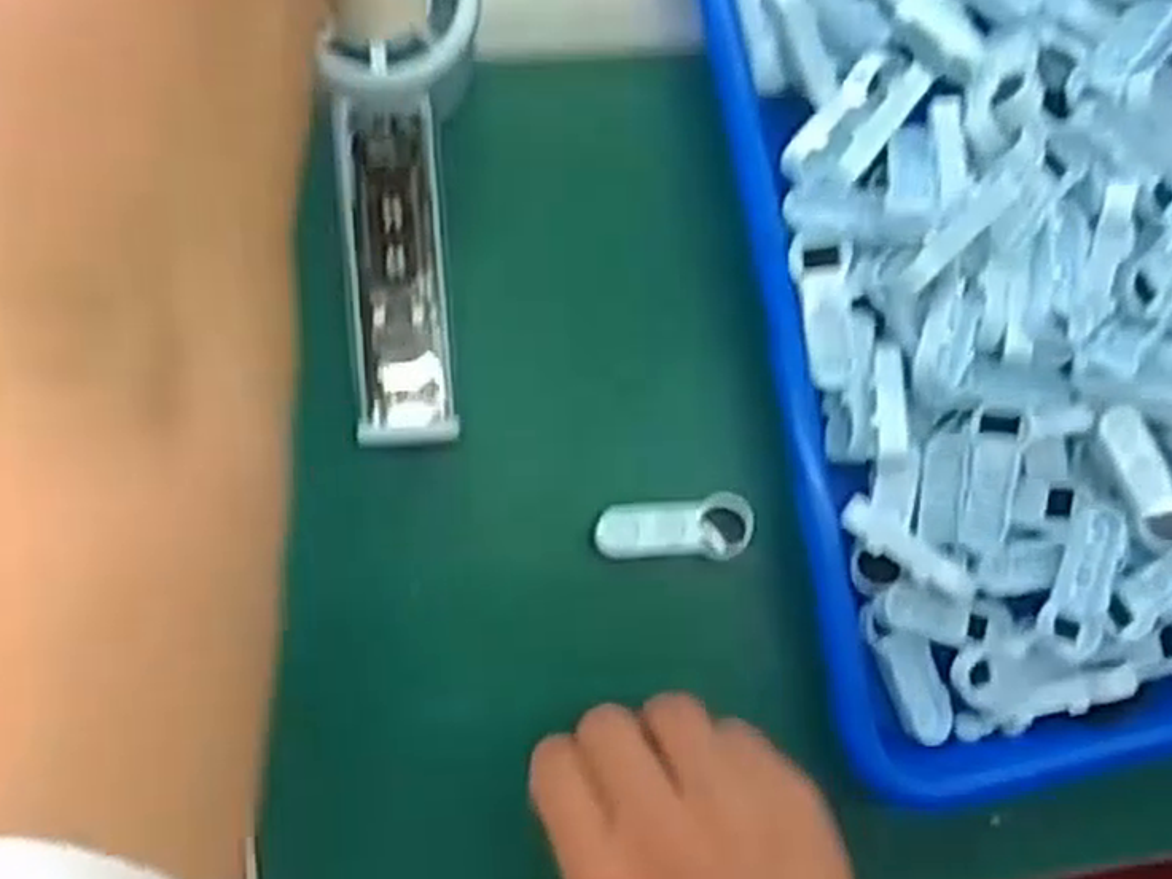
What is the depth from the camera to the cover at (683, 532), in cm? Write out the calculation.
Edge pixels: (593, 527), (754, 527)
Real span across the line of sight ≈ 5.5 cm
Span in the image = 754 - 593 = 161 px
Focal length ≈ 1200 px
Depth = focal length · real span / span in the image = 1200 · 5.5 / 161 = 41.0 cm
